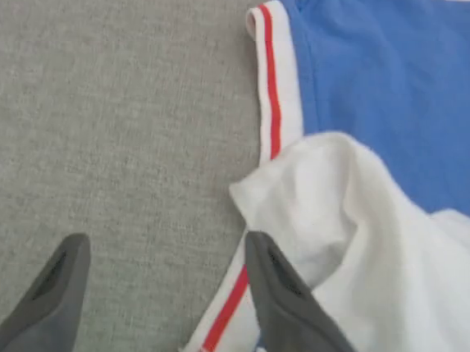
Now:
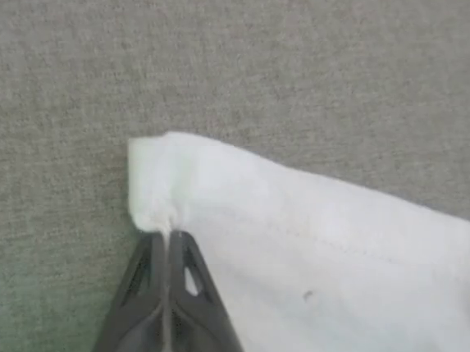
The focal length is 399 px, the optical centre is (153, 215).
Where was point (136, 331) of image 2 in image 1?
on the gripper
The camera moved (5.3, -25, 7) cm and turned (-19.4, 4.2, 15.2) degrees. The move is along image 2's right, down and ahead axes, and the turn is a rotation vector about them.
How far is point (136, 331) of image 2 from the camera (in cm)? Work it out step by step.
Same point in image 1: it moves with the camera, so can't triangulate
Estimated depth ≈ 7.4 cm
